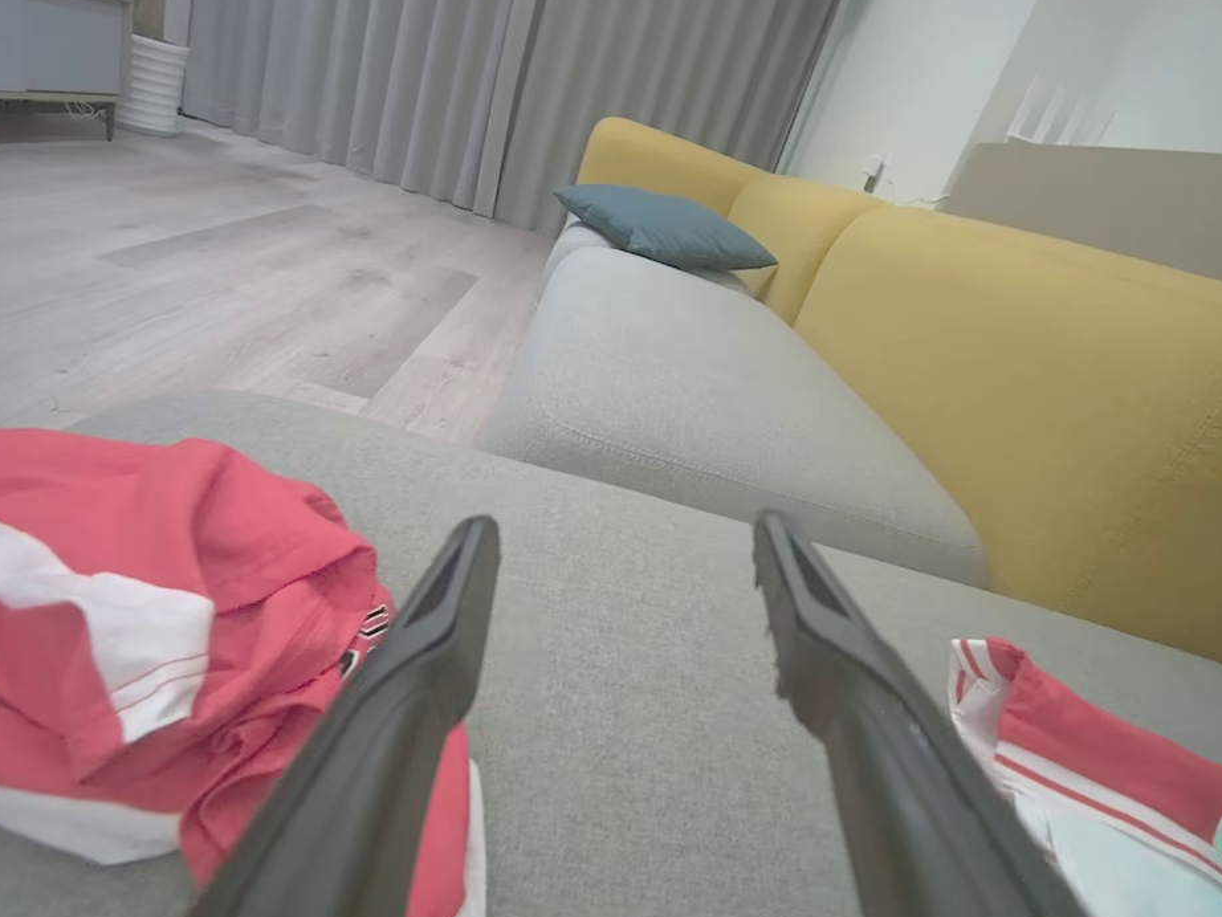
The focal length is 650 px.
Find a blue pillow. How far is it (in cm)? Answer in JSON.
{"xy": [662, 228], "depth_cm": 162.4}
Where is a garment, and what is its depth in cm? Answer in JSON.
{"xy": [1099, 754], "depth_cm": 29.0}
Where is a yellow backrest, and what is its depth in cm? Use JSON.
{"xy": [1099, 371], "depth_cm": 70.1}
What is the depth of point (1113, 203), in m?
1.16
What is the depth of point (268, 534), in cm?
24.5
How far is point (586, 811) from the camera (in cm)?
22.7
